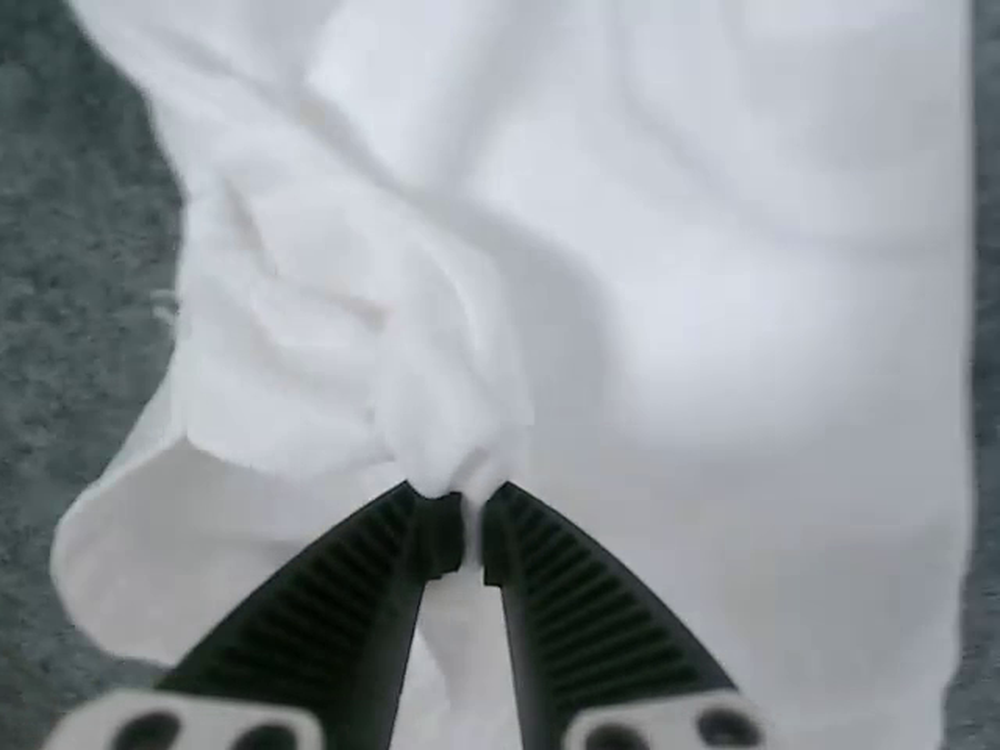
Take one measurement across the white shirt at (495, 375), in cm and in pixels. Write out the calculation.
True size ≈ 16.2 cm
Edges: (166, 375), (966, 375)
Size in pixels = 966 - 166 = 800 px
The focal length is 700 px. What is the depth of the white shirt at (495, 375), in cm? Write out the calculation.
Depth = focal length * true size / size in pixels = 700 * 16.2 / 800 = 14.2 cm
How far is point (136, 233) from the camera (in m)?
0.144
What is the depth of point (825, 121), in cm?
12.0
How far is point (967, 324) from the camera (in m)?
0.137
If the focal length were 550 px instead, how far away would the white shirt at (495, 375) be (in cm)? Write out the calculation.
Depth = focal length * true size / size in pixels = 550 * 16.2 / 800 = 11.1 cm
